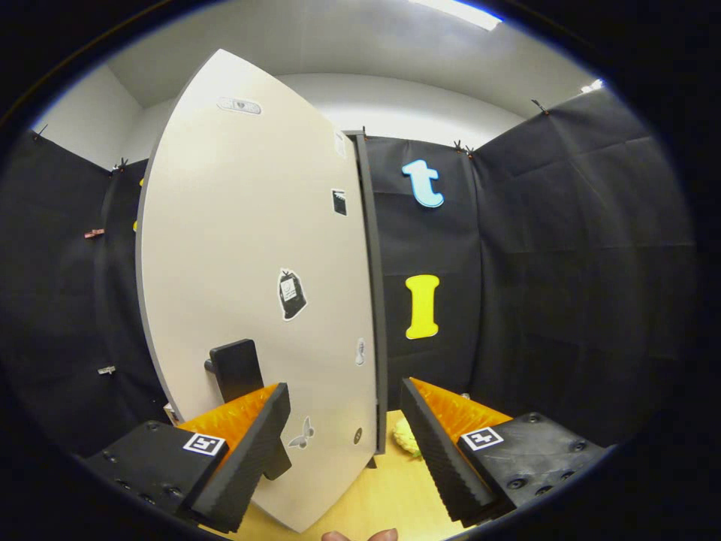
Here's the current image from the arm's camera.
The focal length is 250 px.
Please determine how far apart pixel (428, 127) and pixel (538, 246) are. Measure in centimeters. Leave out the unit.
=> 82.5
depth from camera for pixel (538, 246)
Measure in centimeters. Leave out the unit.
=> 73.0
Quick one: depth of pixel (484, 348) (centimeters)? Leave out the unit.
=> 96.0
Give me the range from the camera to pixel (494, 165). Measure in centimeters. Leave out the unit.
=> 87.7
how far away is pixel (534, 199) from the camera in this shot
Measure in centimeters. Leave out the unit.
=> 71.9
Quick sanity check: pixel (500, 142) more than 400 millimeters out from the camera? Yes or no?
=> yes
